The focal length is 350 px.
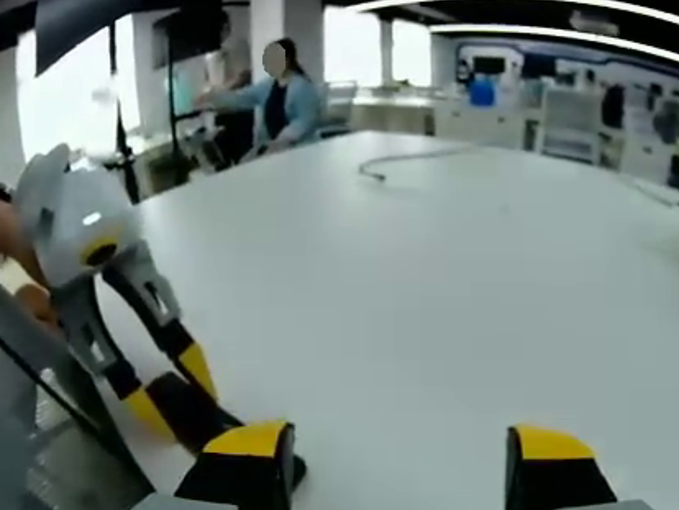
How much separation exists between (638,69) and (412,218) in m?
4.97

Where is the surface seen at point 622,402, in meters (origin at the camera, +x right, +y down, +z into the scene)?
(0.218, 0.119, 0.188)

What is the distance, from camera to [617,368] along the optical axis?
219 millimetres

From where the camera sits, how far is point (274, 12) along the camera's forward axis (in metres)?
2.94

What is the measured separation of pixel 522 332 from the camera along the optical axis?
0.28 meters

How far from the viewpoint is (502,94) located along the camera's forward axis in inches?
101.86

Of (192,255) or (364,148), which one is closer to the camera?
(192,255)

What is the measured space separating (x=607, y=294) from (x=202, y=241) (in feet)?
1.85

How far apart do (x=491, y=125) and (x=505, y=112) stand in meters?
0.16

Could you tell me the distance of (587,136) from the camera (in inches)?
70.91

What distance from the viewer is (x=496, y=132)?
7.377 feet

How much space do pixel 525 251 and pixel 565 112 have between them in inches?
83.13

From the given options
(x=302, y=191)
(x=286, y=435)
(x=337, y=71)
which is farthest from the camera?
(x=337, y=71)

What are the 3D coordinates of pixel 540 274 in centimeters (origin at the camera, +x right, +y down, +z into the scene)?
(23.6, 2.3, 36.1)

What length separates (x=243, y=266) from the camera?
44.0 cm

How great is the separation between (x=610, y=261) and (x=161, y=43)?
2135mm

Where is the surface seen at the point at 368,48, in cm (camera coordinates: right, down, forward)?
(29.7, -286.0, 419.6)

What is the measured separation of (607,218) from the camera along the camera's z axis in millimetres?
489

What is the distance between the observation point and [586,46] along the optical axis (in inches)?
125.85

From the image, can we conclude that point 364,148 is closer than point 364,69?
Yes

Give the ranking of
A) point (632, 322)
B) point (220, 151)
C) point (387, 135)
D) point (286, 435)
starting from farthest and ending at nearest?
point (220, 151) → point (387, 135) → point (632, 322) → point (286, 435)

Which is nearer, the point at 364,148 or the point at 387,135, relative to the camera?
the point at 364,148

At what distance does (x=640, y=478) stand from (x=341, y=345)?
0.27m
